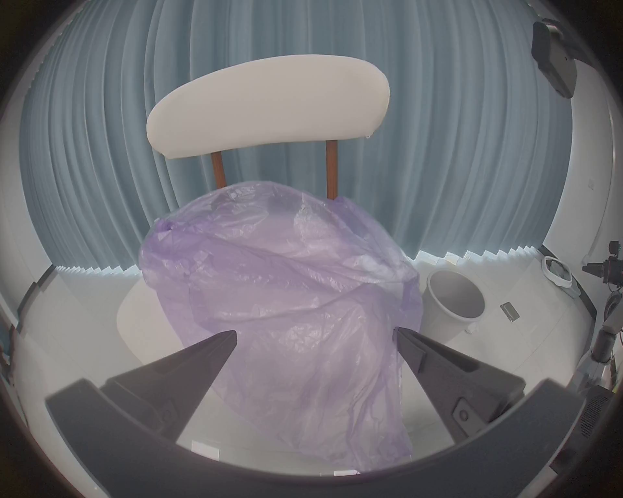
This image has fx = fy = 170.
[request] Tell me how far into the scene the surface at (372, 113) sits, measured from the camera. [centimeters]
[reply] 22.3
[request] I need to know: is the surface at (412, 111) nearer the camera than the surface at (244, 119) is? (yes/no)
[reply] no
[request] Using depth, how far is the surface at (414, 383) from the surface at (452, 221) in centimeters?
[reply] 81.3
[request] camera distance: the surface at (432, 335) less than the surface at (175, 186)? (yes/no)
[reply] yes
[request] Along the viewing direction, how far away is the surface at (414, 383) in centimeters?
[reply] 40.8
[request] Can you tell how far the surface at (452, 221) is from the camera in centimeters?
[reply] 74.2
